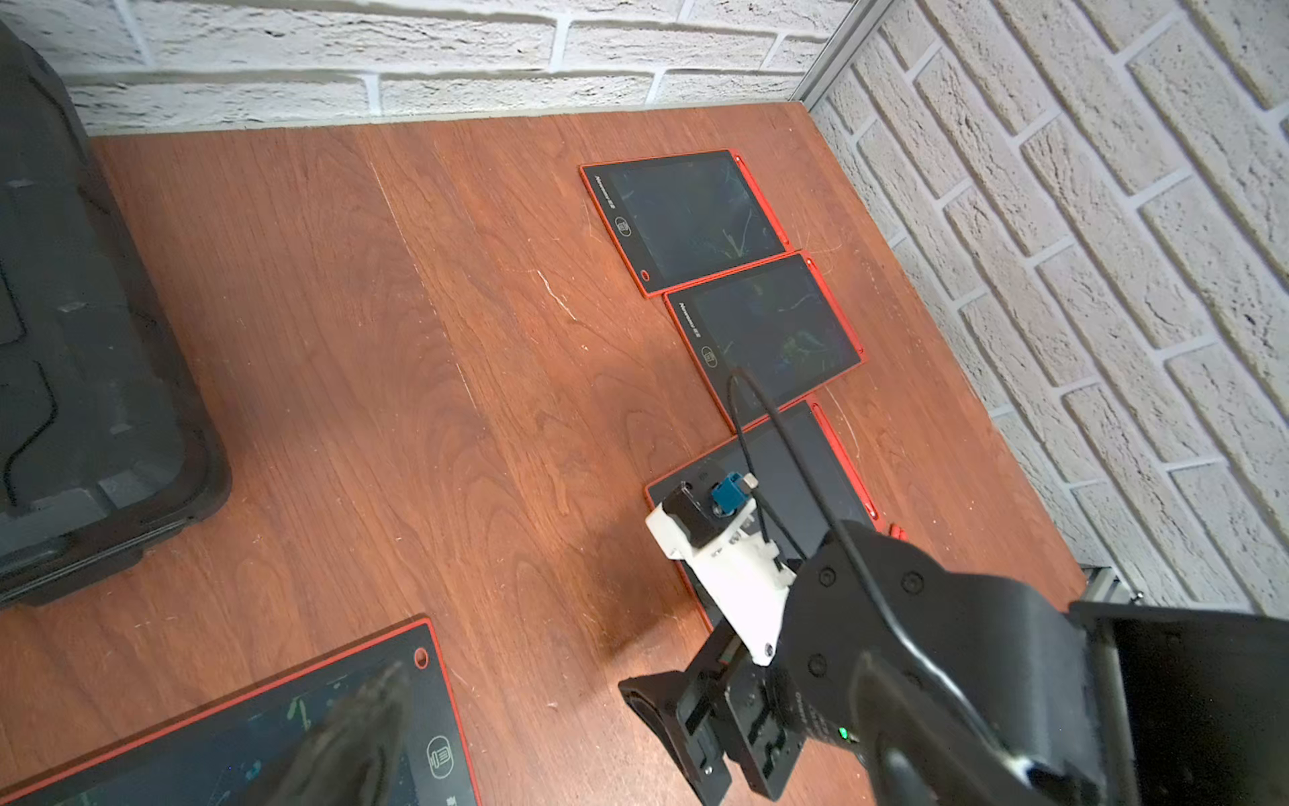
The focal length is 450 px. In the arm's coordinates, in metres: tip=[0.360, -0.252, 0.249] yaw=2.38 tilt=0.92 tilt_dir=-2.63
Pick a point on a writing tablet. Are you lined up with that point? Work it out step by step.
Writing tablet: at (812, 432)
Where the gripper would land if it went straight down: (506, 634)
Gap right in the picture ~ 0.274 m
Gap up in the picture ~ 0.166 m
Picture right, in the arm's axes = (cos(yaw), sin(yaw)) = (cos(2.38), sin(2.38)) = (-0.724, 0.690)
Picture up, in the arm's axes = (-sin(yaw), cos(yaw)) = (-0.690, -0.724)
Move = gap right * picture right + gap up * picture up = 0.274 * (-0.724, 0.690) + 0.166 * (-0.690, -0.724) = (-0.313, 0.069) m
Goal = tip + move = (0.360, -0.252) + (-0.313, 0.069) = (0.047, -0.183) m
Length of the move = sqrt((-0.313)**2 + 0.069**2) = 0.321 m
Lined up (within 0.02 m)? 0.321 >= 0.02, so no
